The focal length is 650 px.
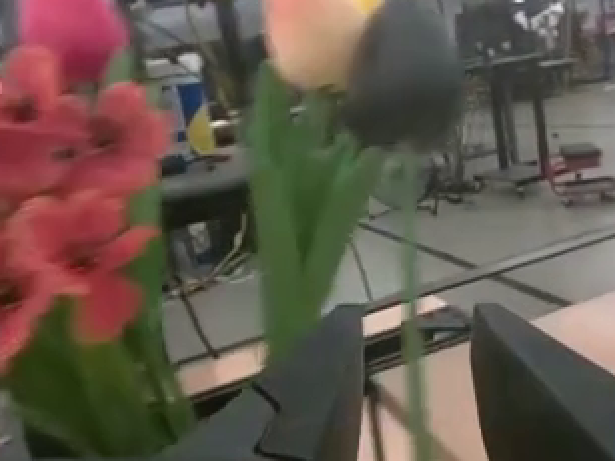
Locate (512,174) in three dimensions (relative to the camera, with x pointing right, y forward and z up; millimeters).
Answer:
(1529, 4711, 417)

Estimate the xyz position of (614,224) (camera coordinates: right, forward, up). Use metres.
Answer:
(1.697, 3.457, 0.034)

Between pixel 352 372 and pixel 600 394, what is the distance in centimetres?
2.9

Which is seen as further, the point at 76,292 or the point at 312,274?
the point at 312,274

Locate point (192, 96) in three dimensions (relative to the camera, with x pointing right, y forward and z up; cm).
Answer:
(-23.3, 135.4, 27.7)

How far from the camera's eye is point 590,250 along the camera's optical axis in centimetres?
316.2

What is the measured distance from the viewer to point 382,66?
18.1 centimetres

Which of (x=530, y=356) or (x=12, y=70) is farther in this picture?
(x=12, y=70)

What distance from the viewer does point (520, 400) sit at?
3.18 inches

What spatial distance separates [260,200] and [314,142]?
0.085 ft

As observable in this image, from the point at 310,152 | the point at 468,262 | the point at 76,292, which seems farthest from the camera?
the point at 468,262

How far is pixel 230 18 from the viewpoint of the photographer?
1504 mm

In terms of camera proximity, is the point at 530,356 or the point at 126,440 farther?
the point at 126,440

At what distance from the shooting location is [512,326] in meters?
0.093

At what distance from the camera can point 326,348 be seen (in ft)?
0.284

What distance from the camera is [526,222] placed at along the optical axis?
385.0cm

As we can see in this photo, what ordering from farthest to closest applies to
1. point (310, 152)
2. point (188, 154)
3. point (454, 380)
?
point (188, 154) → point (454, 380) → point (310, 152)

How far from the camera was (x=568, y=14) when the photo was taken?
4666 millimetres

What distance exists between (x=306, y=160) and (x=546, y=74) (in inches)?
199.27

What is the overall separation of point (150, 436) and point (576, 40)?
517.6cm

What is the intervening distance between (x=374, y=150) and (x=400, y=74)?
0.092ft

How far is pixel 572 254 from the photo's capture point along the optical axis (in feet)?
10.452

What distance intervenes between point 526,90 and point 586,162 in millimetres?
799
